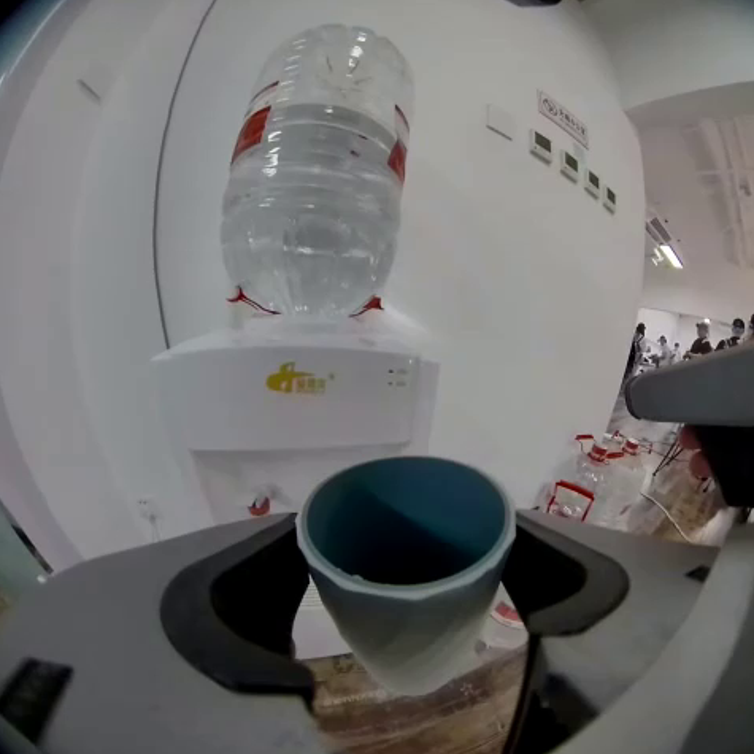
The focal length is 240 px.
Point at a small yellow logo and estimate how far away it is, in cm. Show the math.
Pixel: (288, 380)
Endpoints: (269, 376), (326, 380)
Size in pixels = √((326 - 269)² + (380 - 376)²) = 57 px
Real size ≈ 5.4 cm
Depth = focal length × real size / size in pixels = 240 × 5.4 / 57 = 22.7 cm
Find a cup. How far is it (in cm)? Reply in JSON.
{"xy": [405, 542], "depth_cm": 10.2}
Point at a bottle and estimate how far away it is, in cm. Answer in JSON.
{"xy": [313, 194], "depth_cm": 20.1}
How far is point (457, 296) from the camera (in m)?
0.551
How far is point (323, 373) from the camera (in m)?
0.220
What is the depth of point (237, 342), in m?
0.201
